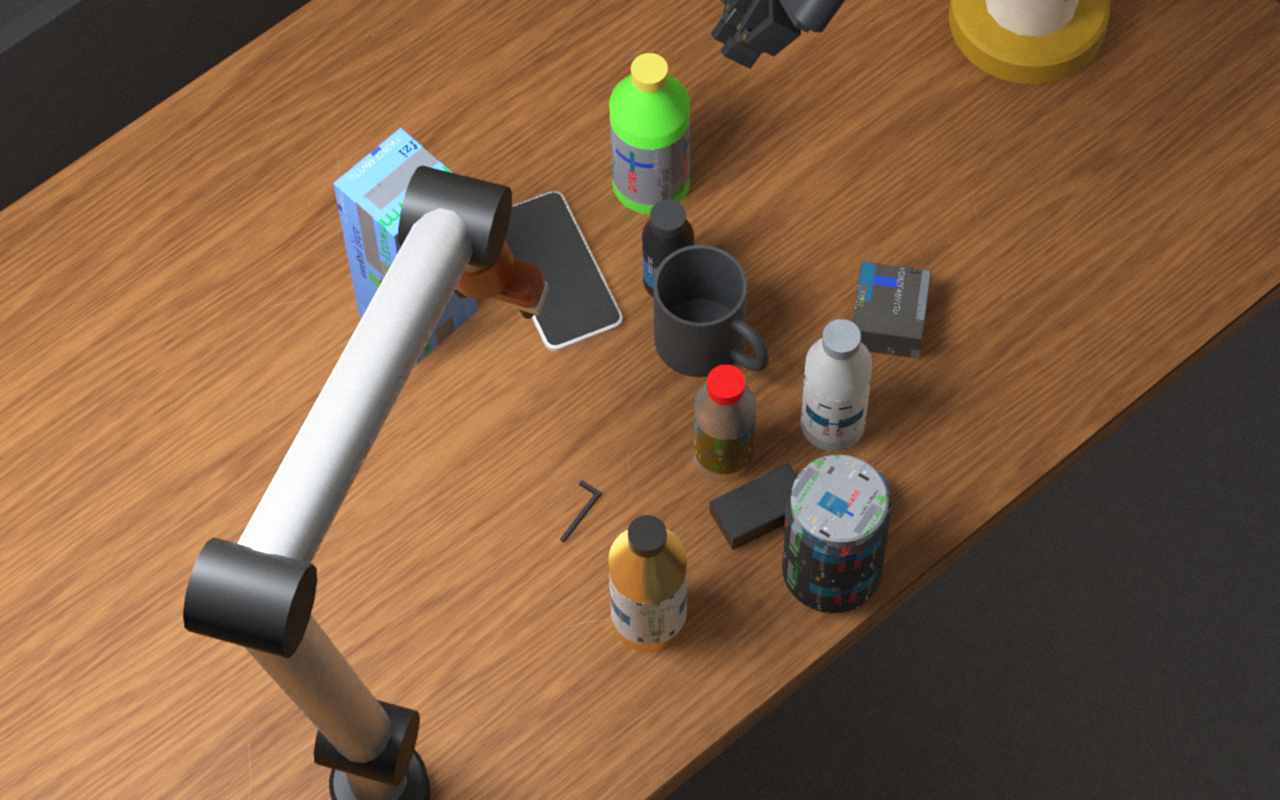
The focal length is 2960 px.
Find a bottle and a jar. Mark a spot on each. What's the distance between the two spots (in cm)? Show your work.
Bottle: at (648, 585), depth ≈ 227.1 cm
Jar: at (836, 534), depth ≈ 227.2 cm
Gap in the image plane ≈ 15.0 cm
Depth gap = 227.2 − 227.1 = 0.1 cm
Straight-line distance = √(gap in the image plane² + depth gap²) = √(15.0² + 0.1²) = 15.0 cm
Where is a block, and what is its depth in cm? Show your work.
Location: (754, 507)
Edges: (747, 483), (771, 531)
Span in pixels = √((771 − 747)² + (531 − 483)²) = 54 px
True span ≈ 4.5 cm
Depth = focal length × true span ÷ span in pixels = 2960 × 4.5 ÷ 54 = 246.7 cm
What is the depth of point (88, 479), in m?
2.453
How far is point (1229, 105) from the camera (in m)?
2.614
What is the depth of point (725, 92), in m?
2.626
